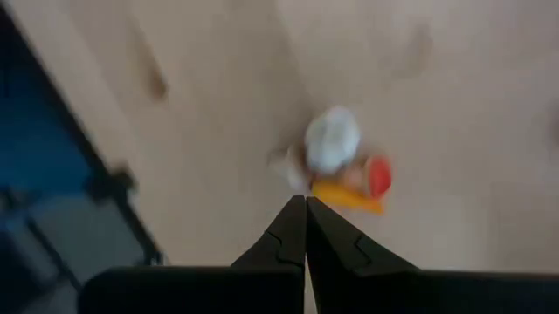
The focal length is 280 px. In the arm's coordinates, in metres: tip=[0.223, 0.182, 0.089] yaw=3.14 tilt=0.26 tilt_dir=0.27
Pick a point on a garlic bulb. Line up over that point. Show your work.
Garlic bulb: at (332, 140)
Where the gripper would land: (326, 147)
Gap right in the image ≈ 0.003 m
Gap up in the image ≈ 0.004 m
Image right, in the arm's axes = (cos(yaw), sin(yaw)) = (cos(3.14), sin(3.14)) = (-1.000, 0.002)
Image up, in the arm's axes = (-sin(yaw), cos(yaw)) = (-0.002, -1.000)
Move = gap right · image right + gap up · image up = 0.003 · (-1.000, 0.002) + 0.004 · (-0.002, -1.000) = (-0.003, -0.004) m
Target = tip + move = (0.223, 0.182) + (-0.003, -0.004) = (0.220, 0.178) m
Distance to move = √((-0.003)² + (-0.004)²) = 0.005 m
Already lined up (within 0.02 m)? 0.005 < 0.02, so yes
